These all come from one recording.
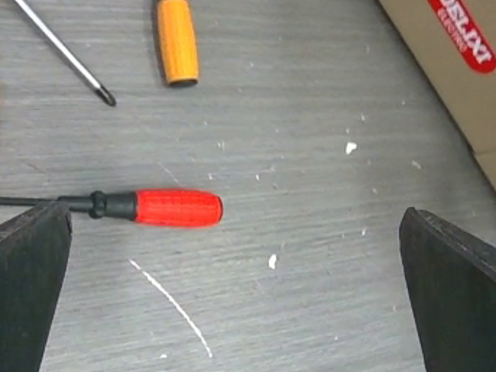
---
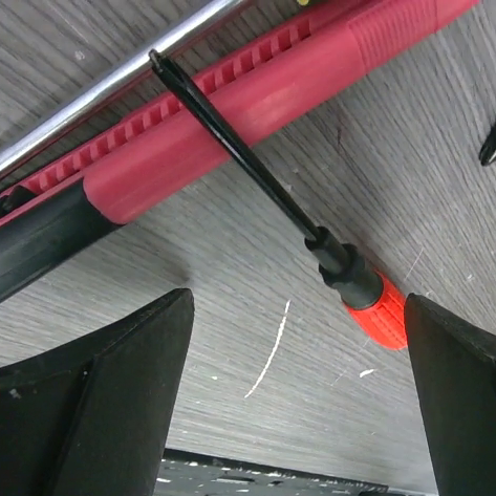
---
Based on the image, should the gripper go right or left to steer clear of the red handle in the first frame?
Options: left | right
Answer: right
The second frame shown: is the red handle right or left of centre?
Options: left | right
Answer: right
